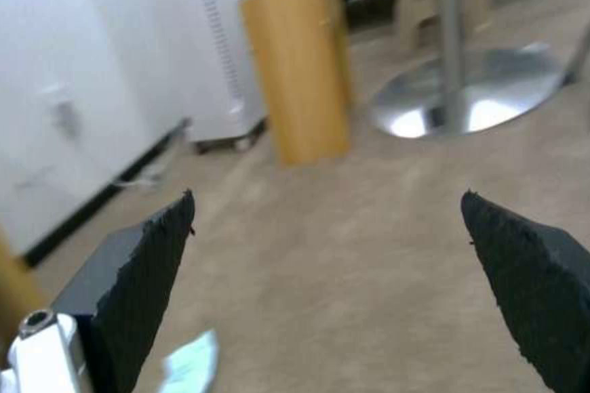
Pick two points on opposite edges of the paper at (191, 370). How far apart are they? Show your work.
Actual size ≈ 10.4 cm
Opposite edges: (163, 362), (214, 377)
Size in pixels = √((214 − 163)² + (377 − 362)²) = 53 px
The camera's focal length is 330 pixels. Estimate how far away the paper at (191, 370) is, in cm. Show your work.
Depth = focal length × actual size / size in pixels = 330 × 10.4 / 53 = 64.8 cm
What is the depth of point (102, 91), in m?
1.399
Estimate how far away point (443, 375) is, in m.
0.475
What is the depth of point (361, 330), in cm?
57.3
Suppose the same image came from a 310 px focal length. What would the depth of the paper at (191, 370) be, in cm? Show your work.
Depth = focal length × actual size / size in pixels = 310 × 10.4 / 53 = 60.8 cm
